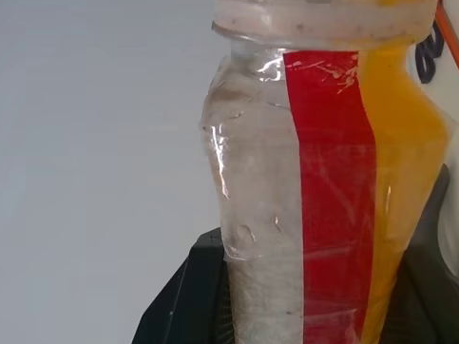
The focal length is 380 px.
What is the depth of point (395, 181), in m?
0.064
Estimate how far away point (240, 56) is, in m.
0.066
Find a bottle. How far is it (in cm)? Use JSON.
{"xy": [324, 142], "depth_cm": 6.0}
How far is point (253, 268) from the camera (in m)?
0.072
